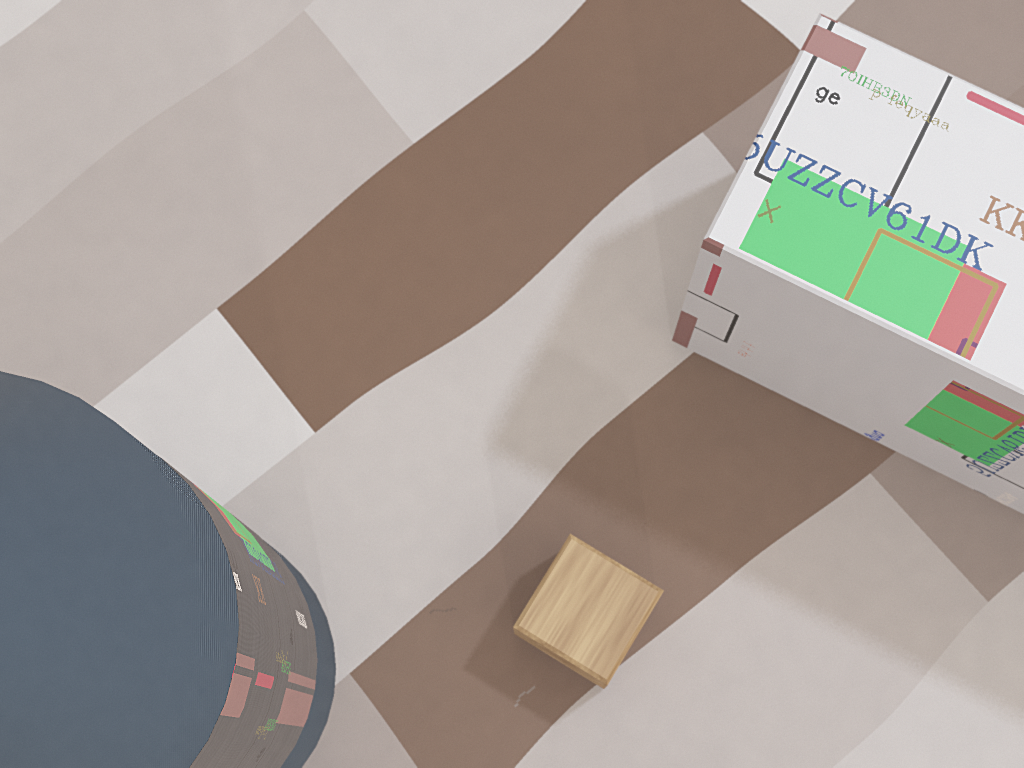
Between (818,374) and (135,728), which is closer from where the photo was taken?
(135,728)

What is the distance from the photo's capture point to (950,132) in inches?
15.02

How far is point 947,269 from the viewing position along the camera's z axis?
1.231 ft

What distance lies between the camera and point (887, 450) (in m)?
0.463

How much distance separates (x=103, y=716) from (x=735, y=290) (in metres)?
0.193

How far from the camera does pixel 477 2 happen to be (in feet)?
1.608

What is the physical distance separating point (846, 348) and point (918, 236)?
0.035 metres

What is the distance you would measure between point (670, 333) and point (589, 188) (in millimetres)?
45

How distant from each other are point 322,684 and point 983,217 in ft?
0.608

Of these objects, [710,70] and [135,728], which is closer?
[135,728]

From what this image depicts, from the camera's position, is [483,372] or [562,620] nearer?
[562,620]

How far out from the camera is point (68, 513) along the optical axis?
249 millimetres

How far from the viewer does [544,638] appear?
0.429 m

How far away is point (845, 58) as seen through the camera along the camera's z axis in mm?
385

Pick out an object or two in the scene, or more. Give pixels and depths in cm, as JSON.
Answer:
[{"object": "cube", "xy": [587, 611], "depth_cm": 43.0}]

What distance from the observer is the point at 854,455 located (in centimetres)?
46.3

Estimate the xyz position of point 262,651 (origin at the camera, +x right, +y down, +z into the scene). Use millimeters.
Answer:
(-46, 50, 334)

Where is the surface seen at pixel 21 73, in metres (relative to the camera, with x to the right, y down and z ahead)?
(-0.133, -0.084, 0.488)
